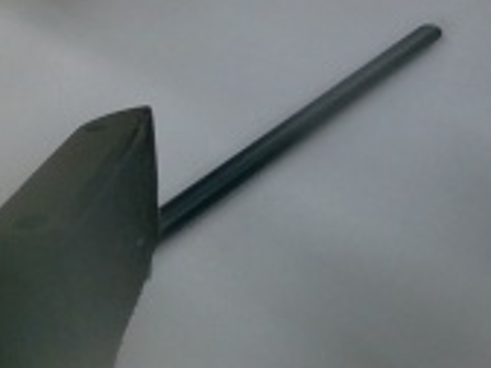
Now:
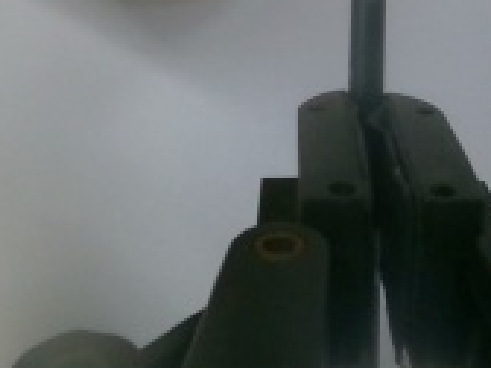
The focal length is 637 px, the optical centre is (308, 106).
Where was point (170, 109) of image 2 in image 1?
[78, 94]
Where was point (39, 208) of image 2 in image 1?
out of view
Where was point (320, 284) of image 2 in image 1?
on the gripper
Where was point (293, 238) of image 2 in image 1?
on the gripper
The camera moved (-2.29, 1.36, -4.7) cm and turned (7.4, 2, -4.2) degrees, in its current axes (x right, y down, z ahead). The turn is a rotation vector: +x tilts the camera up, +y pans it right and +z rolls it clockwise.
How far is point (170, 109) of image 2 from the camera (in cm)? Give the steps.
In image 1: (78, 94)
Lens distortion: small
With the camera's turn undone = (78, 94) rotated by (-7.4, -2, 4.2) degrees = (50, 159)
Parallax in x = 50 - 170 = -120 px
Pixels from centre = 50 - 308 = -258 px
Depth = (focal length * move right - pixels from centre * move ahead) / parallax = (637 * (-2.29) - (-258) * (-4.7)) / (-120) = (-1458.73 - 1212.6) / (-120) = -2671.33 / (-120) = 22.3 cm
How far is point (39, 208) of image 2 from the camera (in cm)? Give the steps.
In image 1: out of view, so can't triangulate
Depth by eye: about 22.3 cm
